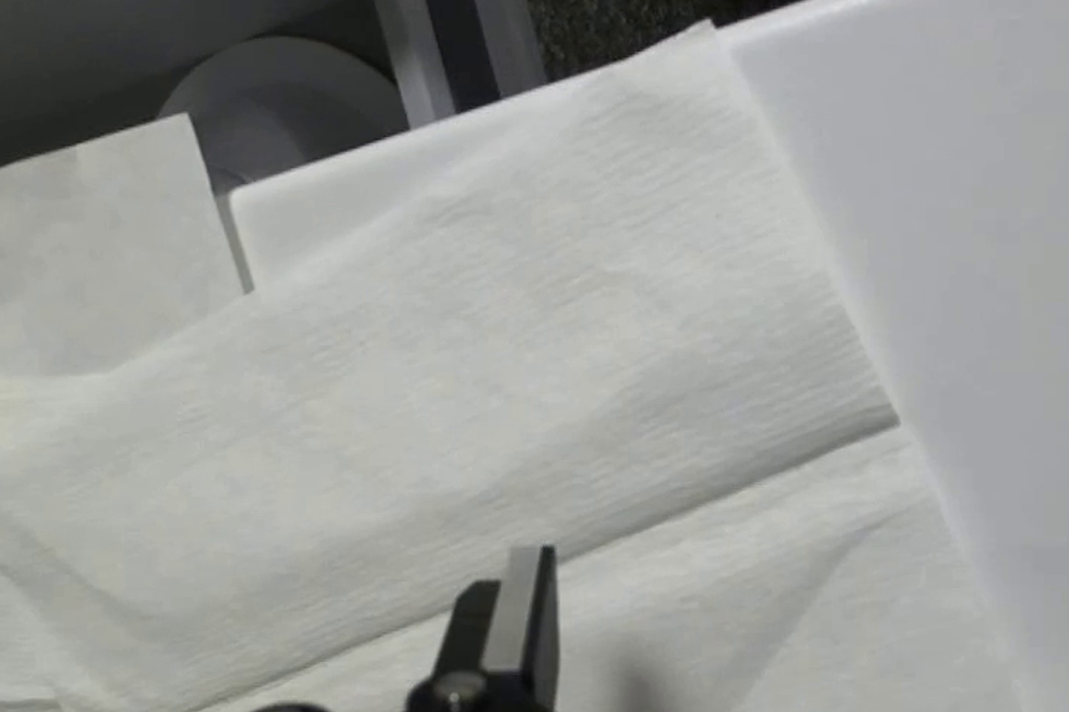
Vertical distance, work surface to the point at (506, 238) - 0 cm
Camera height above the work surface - 17 cm
